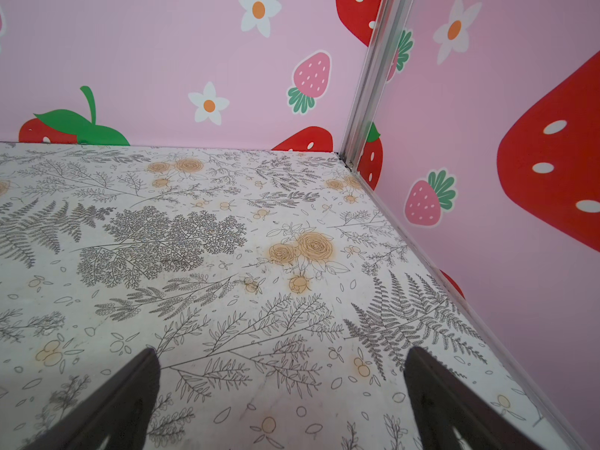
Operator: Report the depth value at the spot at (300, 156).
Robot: The distance from the camera to the spot at (300, 156) is 44.8 cm.
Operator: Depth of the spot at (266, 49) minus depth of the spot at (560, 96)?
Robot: Along the optical axis, the spot at (266, 49) is offset behind the spot at (560, 96) by 15.5 cm.
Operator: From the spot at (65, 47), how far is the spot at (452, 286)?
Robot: In the real scene, the spot at (65, 47) and the spot at (452, 286) are separated by 58.2 cm, point to point.
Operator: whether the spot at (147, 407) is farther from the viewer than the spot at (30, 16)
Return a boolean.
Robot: False
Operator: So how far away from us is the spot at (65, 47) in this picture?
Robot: From the viewpoint of this photo, the spot at (65, 47) is 31.0 cm away.
